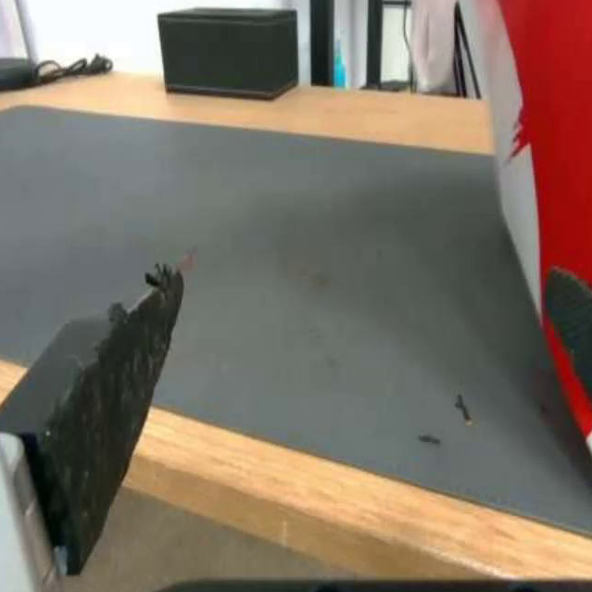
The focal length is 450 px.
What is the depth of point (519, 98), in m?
0.227
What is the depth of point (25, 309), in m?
0.309
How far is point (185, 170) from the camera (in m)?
0.494
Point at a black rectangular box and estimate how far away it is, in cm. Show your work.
Pixel: (219, 51)
Edge pixels: (162, 53), (296, 53)
Size in the image = 296 - 162 = 134 px
Physical size ≈ 22.4 cm
Depth = focal length · physical size / size in the image = 450 · 22.4 / 134 = 75.2 cm
